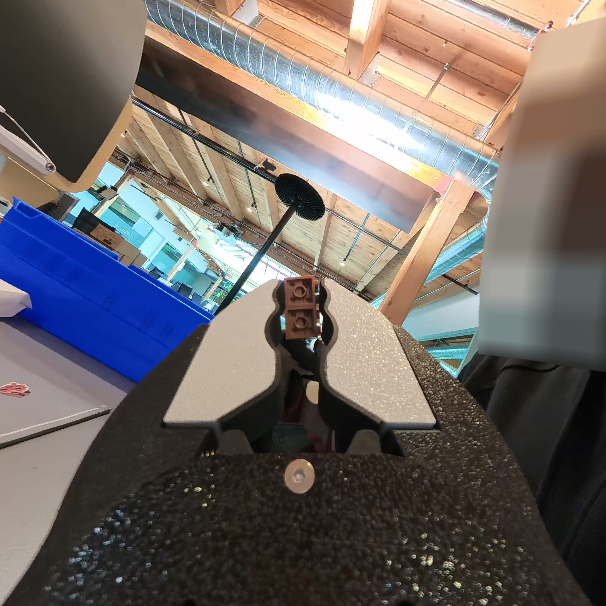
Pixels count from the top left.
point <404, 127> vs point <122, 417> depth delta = 1.70 m
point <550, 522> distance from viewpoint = 0.18 m
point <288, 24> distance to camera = 2.33 m
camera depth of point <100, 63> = 0.42 m
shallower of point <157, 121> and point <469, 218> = Point <469, 218>
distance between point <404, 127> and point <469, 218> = 1.42 m
